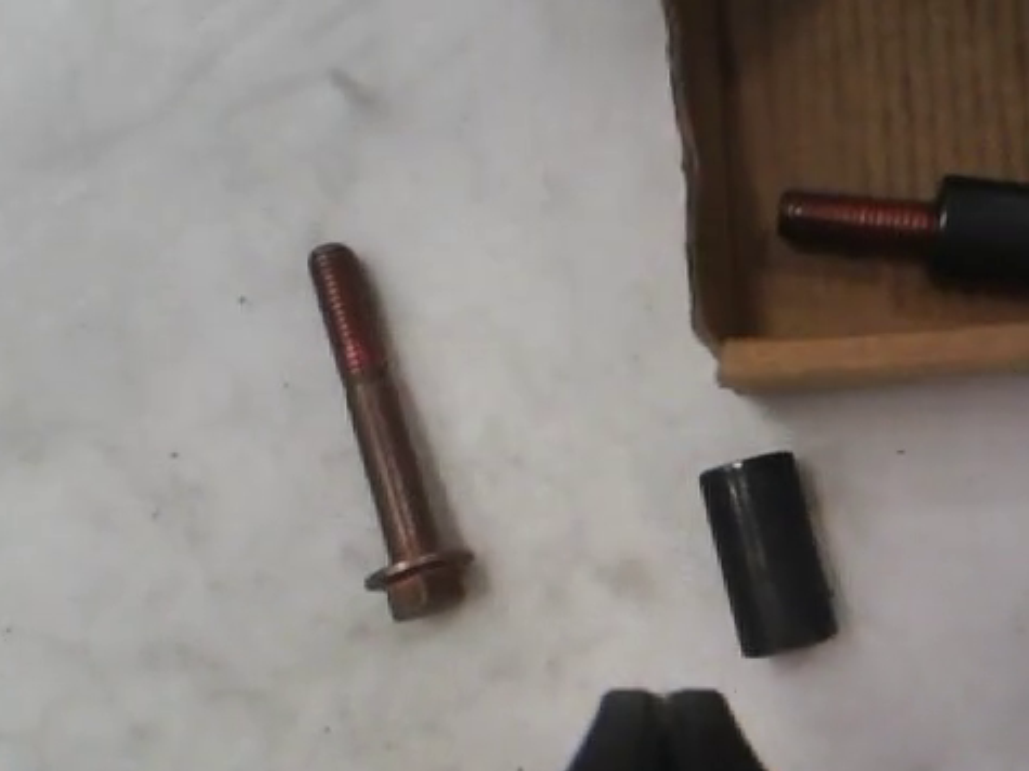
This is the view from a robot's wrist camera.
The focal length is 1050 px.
the loose black sleeve width across: 17mm
the loose black sleeve length estimate: 34mm
range to the cardboard box: 154mm
the loose black sleeve located at [767, 555] to the loose copper bolt located at [382, 434] dist: 76mm
